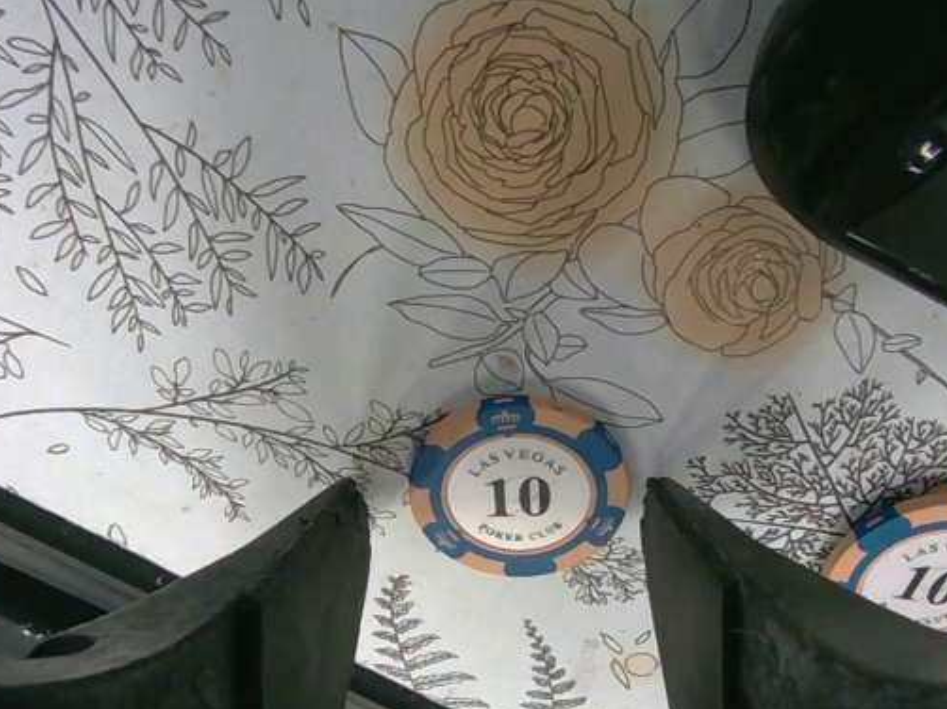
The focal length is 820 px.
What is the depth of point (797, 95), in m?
0.093
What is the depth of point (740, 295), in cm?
13.0
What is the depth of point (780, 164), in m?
0.102
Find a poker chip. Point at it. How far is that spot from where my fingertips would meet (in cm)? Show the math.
Where the fingertips would meet: pixel (505, 496), depth: about 14.9 cm
Poker chip: pixel (521, 476), depth: about 14.6 cm
Ahead = object depth - fingertip depth = 14.6 - 14.9 = -0.3 cm
Right of the fingertips: about 0.3 cm
Down from the fingertips: about -0.4 cm
Total distance = sqrt(ahead^2 + right^2 + down^2) = sqrt((-0.3)^2 + 0.3^2 + (-0.4)^2) = 0.6 cm
